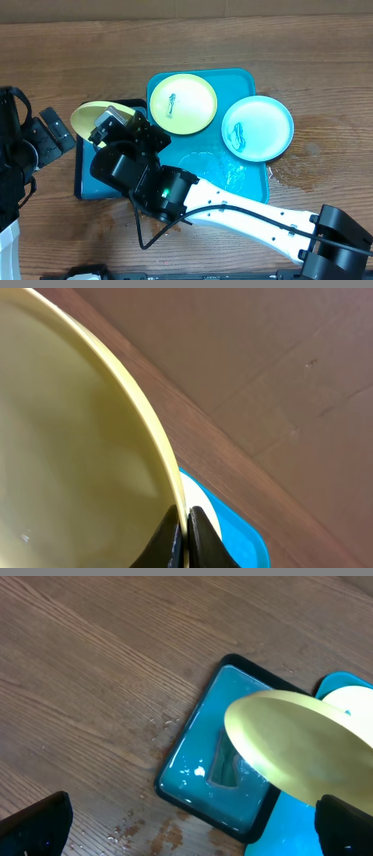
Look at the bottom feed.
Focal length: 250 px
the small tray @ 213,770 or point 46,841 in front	Point 46,841.
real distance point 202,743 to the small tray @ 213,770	50 mm.
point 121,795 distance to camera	418 mm.
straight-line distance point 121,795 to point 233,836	197 mm.
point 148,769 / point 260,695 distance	256 mm.
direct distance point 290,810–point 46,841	429 mm.
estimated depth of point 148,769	429 mm.
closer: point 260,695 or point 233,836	Point 260,695.
